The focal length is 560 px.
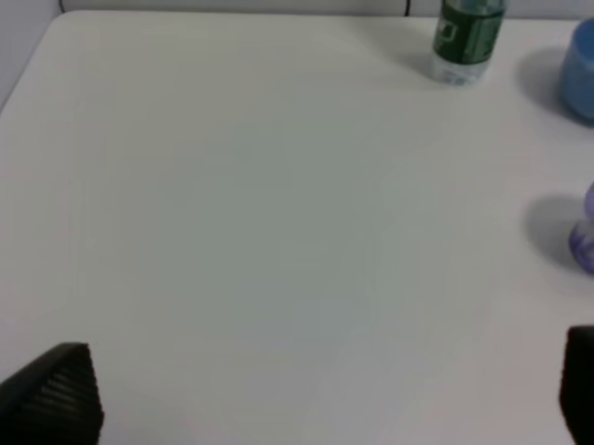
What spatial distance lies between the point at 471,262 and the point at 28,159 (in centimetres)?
37.1

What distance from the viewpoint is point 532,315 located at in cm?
39.0

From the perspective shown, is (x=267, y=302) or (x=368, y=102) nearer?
(x=267, y=302)

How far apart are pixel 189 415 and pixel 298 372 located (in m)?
0.071

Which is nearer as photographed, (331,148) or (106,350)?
(106,350)

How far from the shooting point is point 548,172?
0.482m

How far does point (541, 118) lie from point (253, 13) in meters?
0.330

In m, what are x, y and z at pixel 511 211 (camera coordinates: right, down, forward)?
(0.172, -0.006, 0.452)

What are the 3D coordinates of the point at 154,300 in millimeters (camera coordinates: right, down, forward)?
(-98, 57, 393)

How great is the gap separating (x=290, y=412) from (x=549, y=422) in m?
0.155

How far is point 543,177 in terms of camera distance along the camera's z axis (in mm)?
478

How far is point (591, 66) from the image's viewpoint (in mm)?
497

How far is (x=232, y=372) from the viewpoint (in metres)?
0.359

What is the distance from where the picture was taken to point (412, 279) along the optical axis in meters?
0.407

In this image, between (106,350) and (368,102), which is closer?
(106,350)

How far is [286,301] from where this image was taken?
0.394 meters

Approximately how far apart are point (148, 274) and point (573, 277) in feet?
1.004

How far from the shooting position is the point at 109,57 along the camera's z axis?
58.2 cm

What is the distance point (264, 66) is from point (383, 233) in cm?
24.2

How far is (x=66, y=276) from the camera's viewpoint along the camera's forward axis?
15.94 inches

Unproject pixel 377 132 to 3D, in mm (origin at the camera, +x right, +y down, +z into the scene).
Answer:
(74, -80, 514)
